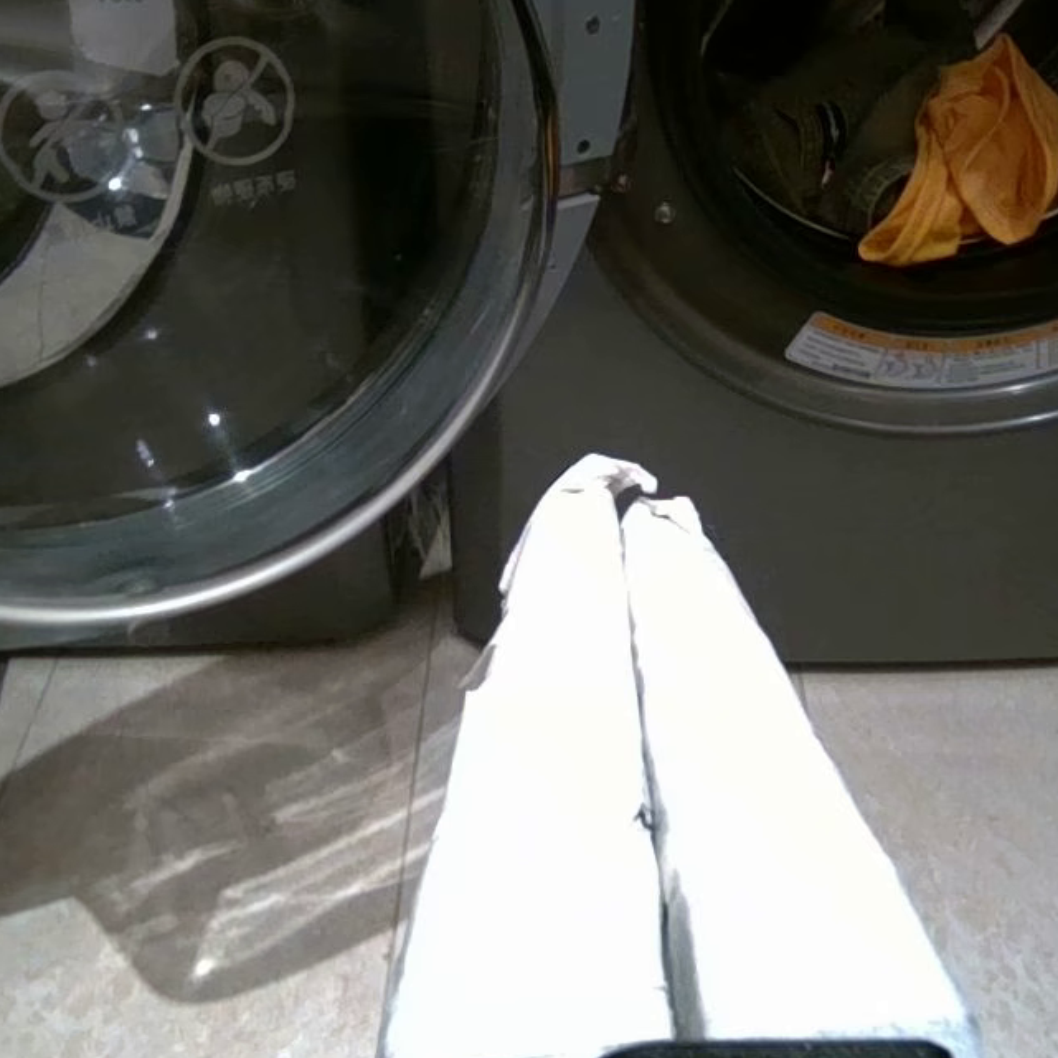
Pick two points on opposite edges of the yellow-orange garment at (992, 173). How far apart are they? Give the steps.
True size ≈ 10.4 cm
Opposite edges: (918, 140), (1053, 201)
Size in the image = √((1053 − 918)² + (201 − 140)²) = 148 px
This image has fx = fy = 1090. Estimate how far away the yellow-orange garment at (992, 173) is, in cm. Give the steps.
Distance from the camera = focal length × true size / size in the image = 1090 × 10.4 / 148 = 76.6 cm
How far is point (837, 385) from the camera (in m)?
0.766
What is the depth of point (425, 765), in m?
0.919
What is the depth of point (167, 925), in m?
0.825
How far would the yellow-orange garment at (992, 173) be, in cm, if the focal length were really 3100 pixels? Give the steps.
Distance from the camera = focal length × true size / size in the image = 3100 × 10.4 / 148 = 217.8 cm
